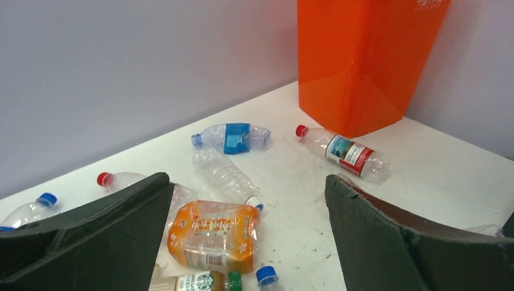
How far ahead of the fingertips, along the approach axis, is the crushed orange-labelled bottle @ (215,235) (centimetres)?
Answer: 7.4 cm from the fingertips.
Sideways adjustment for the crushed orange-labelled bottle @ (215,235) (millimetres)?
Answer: About 59 mm to the left, I think.
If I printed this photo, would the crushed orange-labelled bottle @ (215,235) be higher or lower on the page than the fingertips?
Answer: The crushed orange-labelled bottle @ (215,235) is lower in the photo.
